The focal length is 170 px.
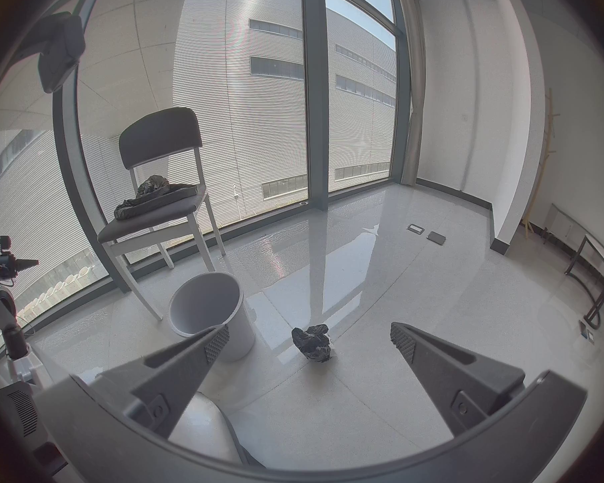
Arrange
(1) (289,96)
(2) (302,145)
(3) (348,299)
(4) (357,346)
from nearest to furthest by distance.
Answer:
1. (4) (357,346)
2. (3) (348,299)
3. (1) (289,96)
4. (2) (302,145)

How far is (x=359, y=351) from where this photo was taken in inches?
20.23

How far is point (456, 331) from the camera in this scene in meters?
0.489

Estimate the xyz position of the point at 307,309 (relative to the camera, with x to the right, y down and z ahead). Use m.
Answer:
(0.023, 0.276, 0.669)

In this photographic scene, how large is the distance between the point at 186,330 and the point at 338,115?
172.6 centimetres

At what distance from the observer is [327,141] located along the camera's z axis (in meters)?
1.146

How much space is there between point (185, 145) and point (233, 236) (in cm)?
64.2

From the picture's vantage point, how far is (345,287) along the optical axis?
29.60 inches

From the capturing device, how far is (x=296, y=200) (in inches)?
55.81

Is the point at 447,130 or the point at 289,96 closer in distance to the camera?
the point at 289,96

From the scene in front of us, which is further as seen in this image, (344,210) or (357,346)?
(344,210)

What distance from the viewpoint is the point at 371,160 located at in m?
1.798

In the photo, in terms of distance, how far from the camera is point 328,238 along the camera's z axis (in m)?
1.075

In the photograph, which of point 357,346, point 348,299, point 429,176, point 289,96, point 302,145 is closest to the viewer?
point 357,346

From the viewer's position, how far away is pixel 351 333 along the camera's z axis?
22.53 inches

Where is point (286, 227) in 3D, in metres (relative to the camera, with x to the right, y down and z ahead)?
(-0.108, -0.102, 1.217)

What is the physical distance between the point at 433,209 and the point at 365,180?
826 mm

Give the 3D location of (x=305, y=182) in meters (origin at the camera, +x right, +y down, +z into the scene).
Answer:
(0.027, -0.493, 1.389)

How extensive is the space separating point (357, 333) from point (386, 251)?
0.550 m

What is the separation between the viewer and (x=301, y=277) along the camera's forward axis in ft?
2.694

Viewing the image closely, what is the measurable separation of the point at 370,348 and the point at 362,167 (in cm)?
175.9

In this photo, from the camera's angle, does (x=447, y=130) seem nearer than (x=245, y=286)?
No

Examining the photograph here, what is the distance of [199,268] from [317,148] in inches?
44.33
